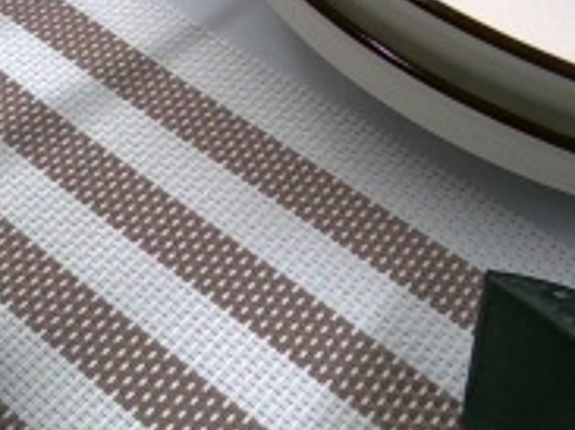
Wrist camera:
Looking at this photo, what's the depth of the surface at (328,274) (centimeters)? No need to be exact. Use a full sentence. The camera depth at the surface at (328,274) is 12 centimetres.
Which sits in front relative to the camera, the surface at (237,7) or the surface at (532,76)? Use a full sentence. Checking the surface at (237,7) against the surface at (532,76), the one with less depth is the surface at (532,76).
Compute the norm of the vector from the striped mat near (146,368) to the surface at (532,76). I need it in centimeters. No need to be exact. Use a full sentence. The striped mat near (146,368) and the surface at (532,76) are 6 centimetres apart.
